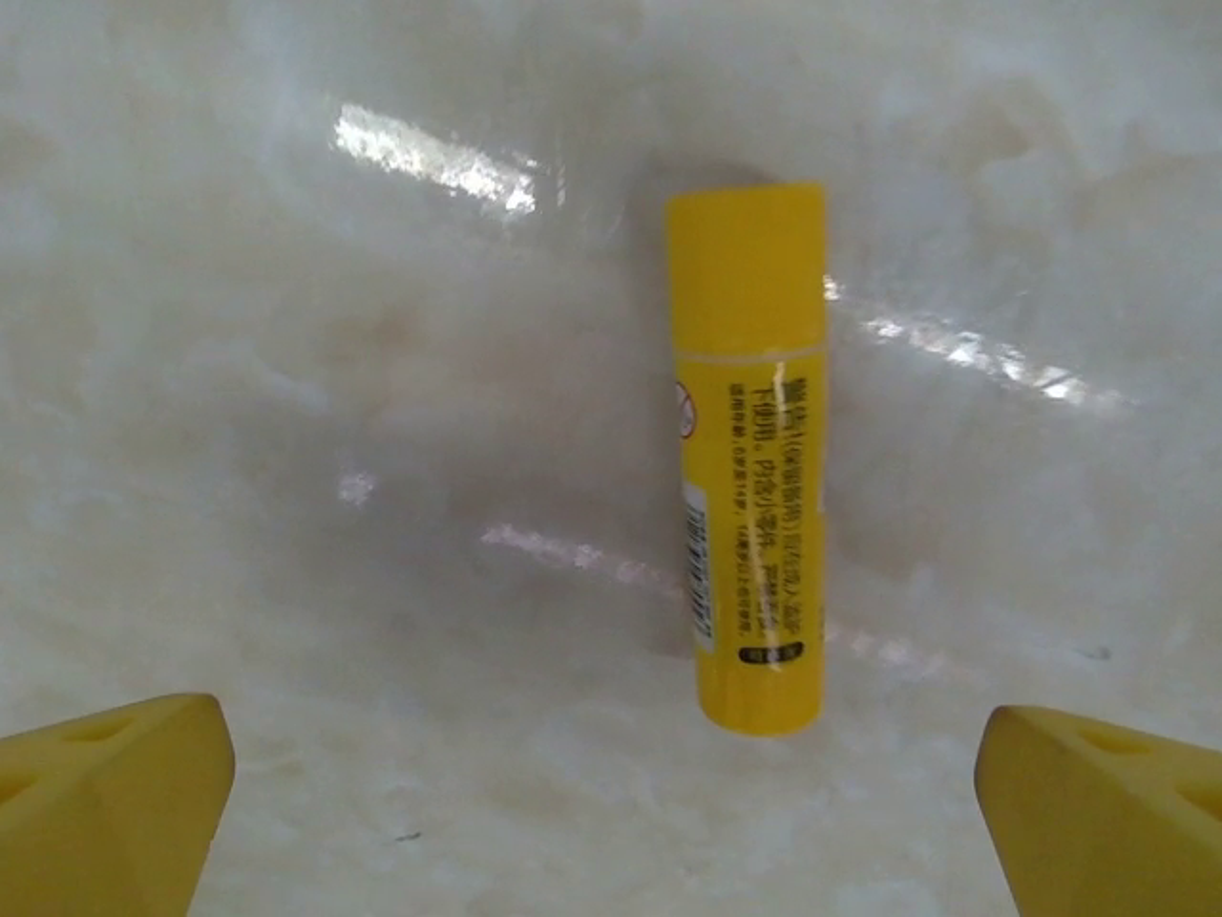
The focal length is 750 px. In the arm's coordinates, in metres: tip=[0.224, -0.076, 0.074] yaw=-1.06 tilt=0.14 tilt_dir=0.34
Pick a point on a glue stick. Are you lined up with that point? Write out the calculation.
Glue stick: at (749, 461)
Where the gripper would land: (596, 538)
Error right in the image: about 0.025 m
Error up in the image: about 0.024 m
Image right, in the arm's axes = (cos(yaw), sin(yaw)) = (cos(-1.06), sin(-1.06)) = (0.489, -0.872)
Image up, in the arm's axes = (-sin(yaw), cos(yaw)) = (0.872, 0.489)
Move = error right * image right + error up * image up = 0.025 * (0.489, -0.872) + 0.024 * (0.872, 0.489) = (0.033, -0.010) m
Goal = tip + move = (0.224, -0.076) + (0.033, -0.010) = (0.257, -0.086) m
Distance to move = sqrt(0.033^2 + (-0.010)^2) = 0.034 m
Lined up (within 0.02 m)? 0.034 >= 0.02, so no
